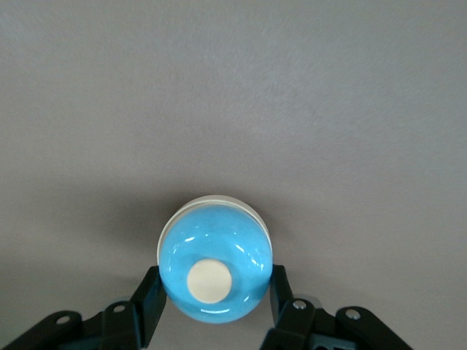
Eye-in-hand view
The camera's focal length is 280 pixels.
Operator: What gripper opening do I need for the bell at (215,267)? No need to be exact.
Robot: 6 cm
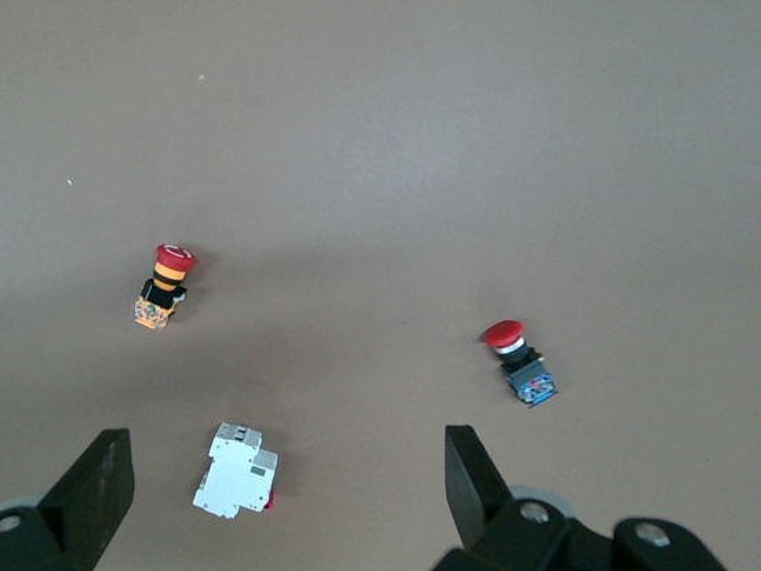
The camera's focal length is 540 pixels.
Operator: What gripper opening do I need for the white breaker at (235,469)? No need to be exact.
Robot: 6 cm
